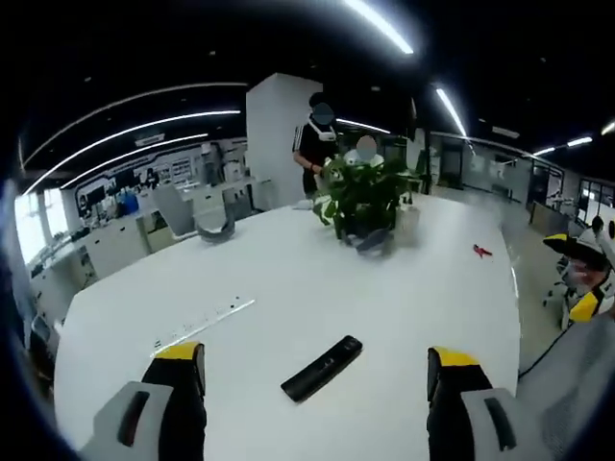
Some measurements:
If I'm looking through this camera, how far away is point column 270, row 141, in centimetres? About 247.2 centimetres.
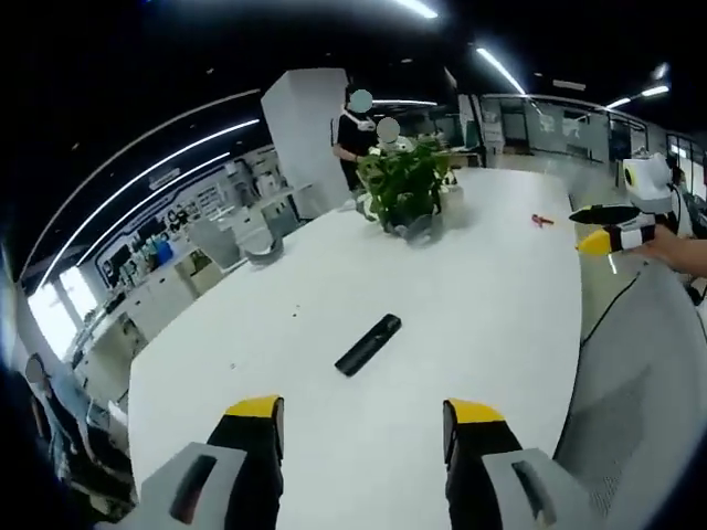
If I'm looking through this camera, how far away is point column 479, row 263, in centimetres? About 53.4 centimetres.
